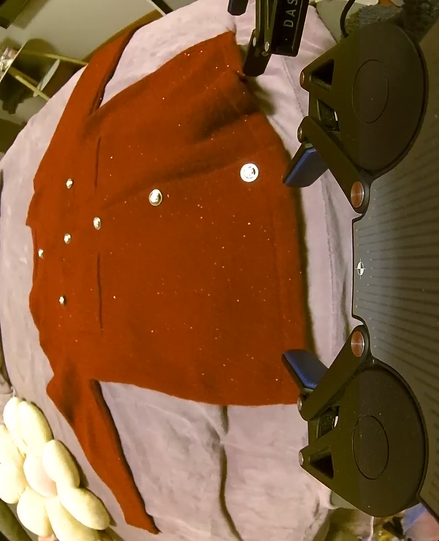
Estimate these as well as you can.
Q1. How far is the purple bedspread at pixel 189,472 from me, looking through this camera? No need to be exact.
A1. 264 mm

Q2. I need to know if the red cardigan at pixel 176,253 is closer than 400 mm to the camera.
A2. yes

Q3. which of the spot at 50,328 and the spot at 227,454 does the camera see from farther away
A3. the spot at 50,328

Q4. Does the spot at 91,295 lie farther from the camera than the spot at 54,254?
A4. no

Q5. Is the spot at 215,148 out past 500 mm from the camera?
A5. no

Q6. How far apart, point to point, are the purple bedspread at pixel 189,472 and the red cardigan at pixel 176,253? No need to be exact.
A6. 299 mm

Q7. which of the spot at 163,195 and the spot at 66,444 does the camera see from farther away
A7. the spot at 66,444

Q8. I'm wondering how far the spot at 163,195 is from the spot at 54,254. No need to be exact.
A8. 279 mm

